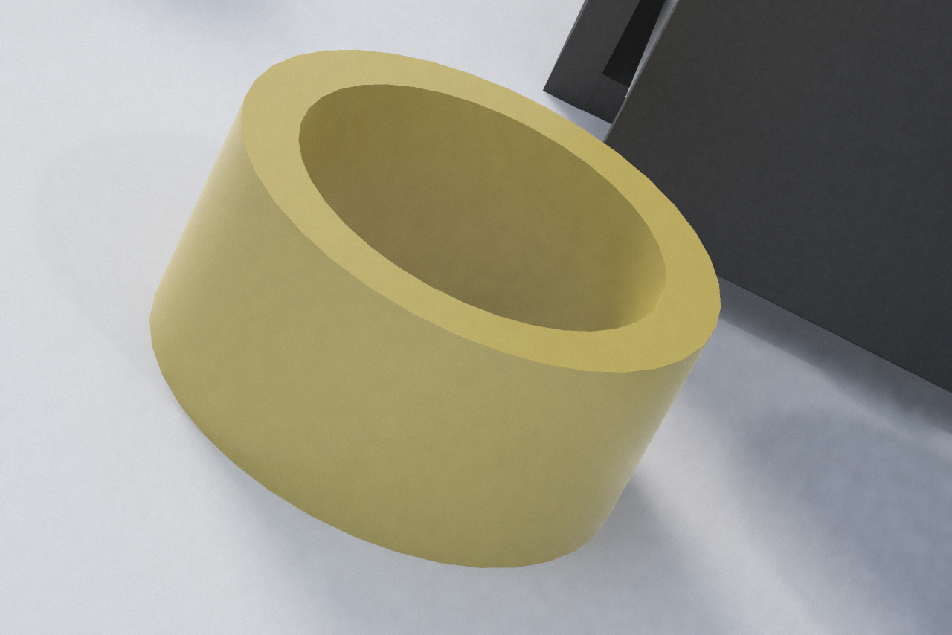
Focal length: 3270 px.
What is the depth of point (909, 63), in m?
0.683
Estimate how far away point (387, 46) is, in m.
0.764
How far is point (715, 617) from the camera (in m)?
0.629
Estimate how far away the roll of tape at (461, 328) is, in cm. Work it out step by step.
True size ~ 9.6 cm
Edges: (199, 197), (658, 426)
Size in pixels = sqrt((658 - 199)**2 + (426 - 197)**2) = 513 px
Depth = focal length * true size / size in pixels = 3270 * 9.6 / 513 = 61.2 cm
